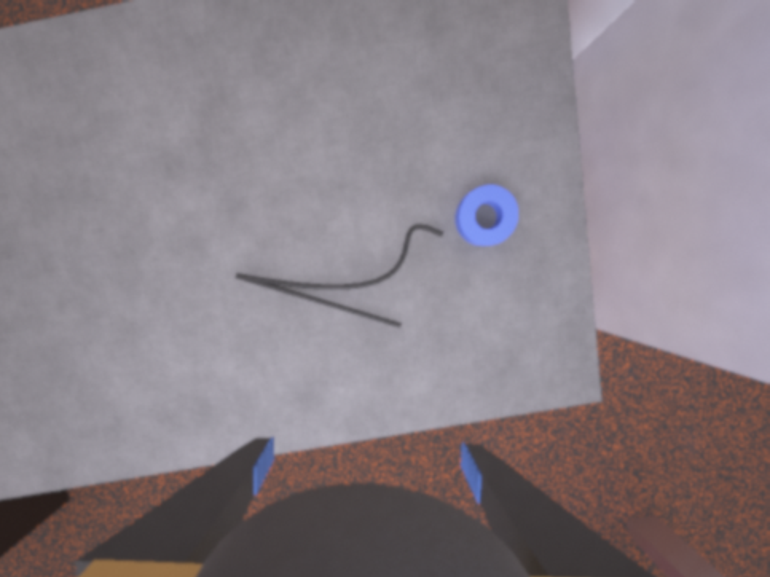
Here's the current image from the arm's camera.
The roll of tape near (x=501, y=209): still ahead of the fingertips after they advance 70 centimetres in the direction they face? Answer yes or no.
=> No
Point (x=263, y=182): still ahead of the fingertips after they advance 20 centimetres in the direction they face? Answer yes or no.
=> Yes
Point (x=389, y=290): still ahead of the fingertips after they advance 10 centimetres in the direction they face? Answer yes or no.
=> Yes
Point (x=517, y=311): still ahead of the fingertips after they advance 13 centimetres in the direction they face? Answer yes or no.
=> Yes
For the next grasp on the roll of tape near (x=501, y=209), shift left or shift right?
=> Right
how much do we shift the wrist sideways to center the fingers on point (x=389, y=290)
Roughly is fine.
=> Right 1 inch
